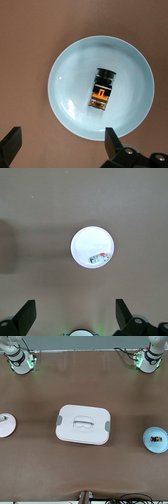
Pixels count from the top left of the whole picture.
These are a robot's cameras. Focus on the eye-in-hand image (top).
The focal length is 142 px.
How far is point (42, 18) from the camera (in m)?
0.272
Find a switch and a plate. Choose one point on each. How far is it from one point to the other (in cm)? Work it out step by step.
Switch: pixel (102, 90), depth ≈ 23.1 cm
Plate: pixel (64, 83), depth ≈ 26.7 cm
Difference across the image ≈ 6.6 cm
Depth difference = 26.7 - 23.1 = 3.6 cm
Straight-line distance = √(difference across the image² + depth difference²) = √(6.6² + 3.6²) = 7.5 cm
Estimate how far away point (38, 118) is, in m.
0.281
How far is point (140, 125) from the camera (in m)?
0.264
